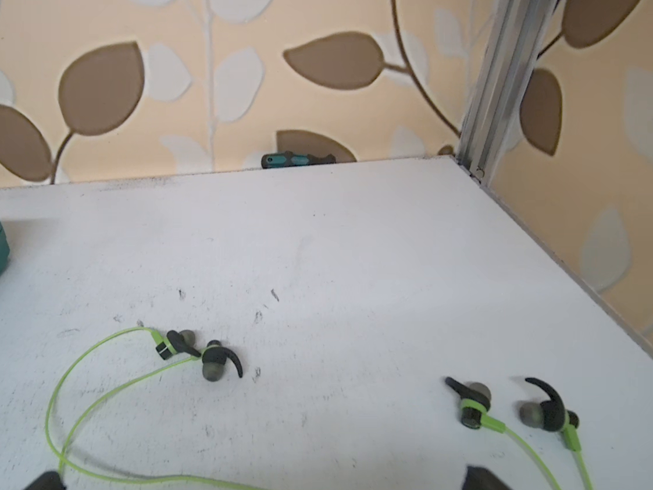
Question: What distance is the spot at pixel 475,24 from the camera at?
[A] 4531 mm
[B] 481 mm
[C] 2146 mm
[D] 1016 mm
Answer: [B]

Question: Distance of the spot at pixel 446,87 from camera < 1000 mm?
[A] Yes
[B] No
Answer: [A]

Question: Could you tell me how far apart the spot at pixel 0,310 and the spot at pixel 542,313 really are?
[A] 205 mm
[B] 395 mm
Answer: [B]

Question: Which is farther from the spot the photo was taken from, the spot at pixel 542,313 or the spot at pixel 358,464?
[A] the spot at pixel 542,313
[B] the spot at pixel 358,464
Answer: [A]

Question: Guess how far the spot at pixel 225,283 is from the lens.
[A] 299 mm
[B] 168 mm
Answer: [A]

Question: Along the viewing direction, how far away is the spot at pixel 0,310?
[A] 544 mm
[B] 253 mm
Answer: [B]

